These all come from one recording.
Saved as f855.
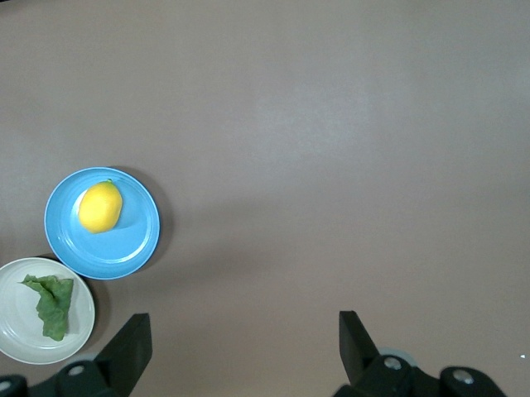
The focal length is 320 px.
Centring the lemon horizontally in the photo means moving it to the right.
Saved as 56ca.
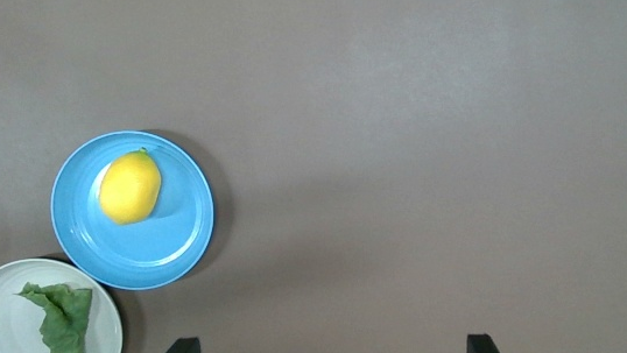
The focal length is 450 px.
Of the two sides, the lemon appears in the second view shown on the left.
